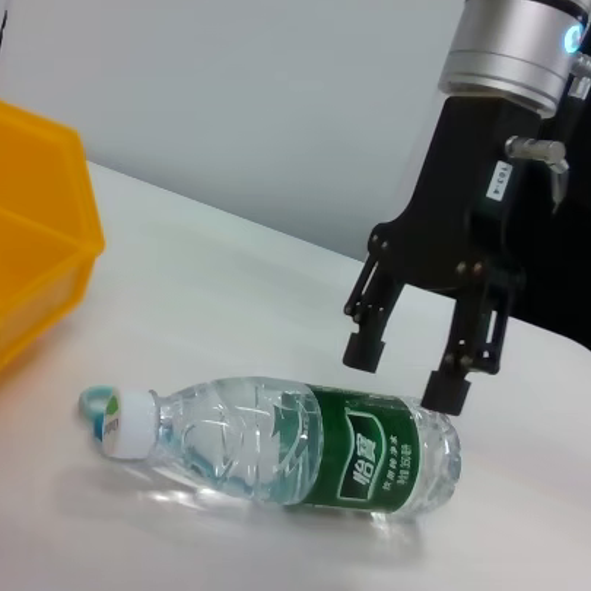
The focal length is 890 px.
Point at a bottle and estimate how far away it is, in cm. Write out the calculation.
Pixel: (279, 441)
Edges: (104, 416), (458, 467)
Size in the image = √((458 − 104)² + (467 − 416)²) = 358 px
Actual size ≈ 17.8 cm
Depth = focal length × actual size ÷ size in the image = 890 × 17.8 ÷ 358 = 44.3 cm
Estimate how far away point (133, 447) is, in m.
0.41
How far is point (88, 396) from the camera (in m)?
0.48
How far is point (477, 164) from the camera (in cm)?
39.9
